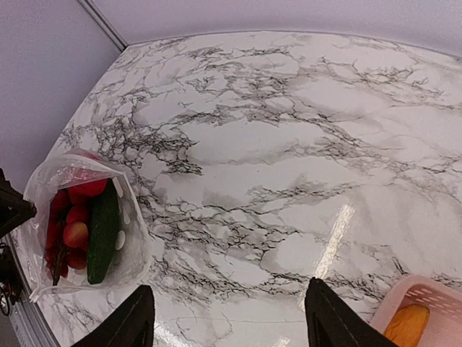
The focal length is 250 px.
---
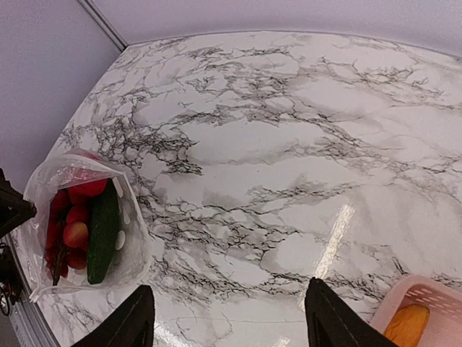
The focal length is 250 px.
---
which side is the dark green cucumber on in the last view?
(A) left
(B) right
(A) left
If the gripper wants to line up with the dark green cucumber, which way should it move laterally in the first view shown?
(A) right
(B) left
(B) left
